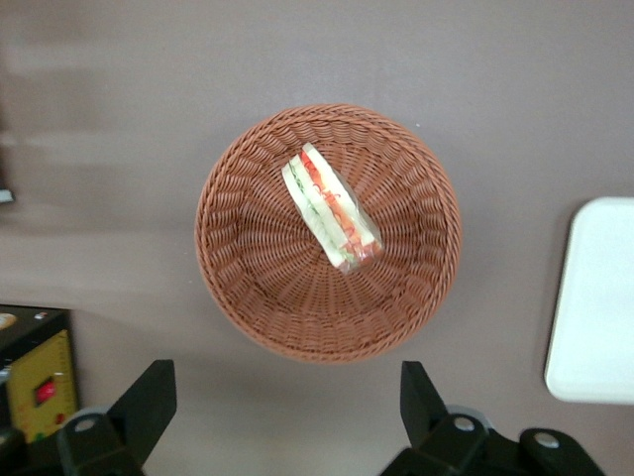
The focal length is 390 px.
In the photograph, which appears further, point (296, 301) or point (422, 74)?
point (296, 301)

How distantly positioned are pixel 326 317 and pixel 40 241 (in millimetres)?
387

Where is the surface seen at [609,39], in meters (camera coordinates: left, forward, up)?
(-0.310, 0.411, 0.218)

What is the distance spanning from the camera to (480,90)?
42.9 centimetres

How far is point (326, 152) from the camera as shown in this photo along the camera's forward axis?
0.439 meters

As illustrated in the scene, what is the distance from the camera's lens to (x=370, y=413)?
53.3 cm

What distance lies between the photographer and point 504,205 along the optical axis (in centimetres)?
45.7

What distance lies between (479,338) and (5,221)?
635 millimetres

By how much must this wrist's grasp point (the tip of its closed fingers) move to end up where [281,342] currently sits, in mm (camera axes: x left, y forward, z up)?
(34, 299, -67)

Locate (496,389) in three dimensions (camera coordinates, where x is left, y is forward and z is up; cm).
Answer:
(-23.8, 51.4, -19.7)

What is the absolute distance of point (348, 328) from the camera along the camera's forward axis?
0.479 meters

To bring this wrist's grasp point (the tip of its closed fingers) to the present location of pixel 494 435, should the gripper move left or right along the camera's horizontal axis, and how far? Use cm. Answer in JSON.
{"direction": "right", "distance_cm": 6.0}

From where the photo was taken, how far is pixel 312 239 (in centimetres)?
46.0

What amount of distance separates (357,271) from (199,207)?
0.649ft

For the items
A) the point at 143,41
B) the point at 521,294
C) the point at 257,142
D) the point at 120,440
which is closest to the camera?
the point at 120,440

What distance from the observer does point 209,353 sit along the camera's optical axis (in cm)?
52.5

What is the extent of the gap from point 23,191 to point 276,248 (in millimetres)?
332

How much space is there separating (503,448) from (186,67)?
470mm

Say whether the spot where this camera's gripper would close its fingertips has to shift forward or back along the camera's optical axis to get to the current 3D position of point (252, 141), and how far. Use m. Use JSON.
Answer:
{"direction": "forward", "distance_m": 0.234}

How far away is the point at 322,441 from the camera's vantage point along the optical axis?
54.8cm

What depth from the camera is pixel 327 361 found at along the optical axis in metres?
0.458

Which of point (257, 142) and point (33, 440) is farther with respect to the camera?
point (33, 440)

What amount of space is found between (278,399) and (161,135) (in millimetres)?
379

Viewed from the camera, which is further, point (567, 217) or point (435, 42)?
point (567, 217)

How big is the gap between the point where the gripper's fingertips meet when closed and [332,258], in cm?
19.5

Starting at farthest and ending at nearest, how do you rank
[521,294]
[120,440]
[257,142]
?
1. [521,294]
2. [257,142]
3. [120,440]

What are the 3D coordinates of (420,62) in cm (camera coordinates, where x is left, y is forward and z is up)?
(-11.2, 42.6, 20.1)
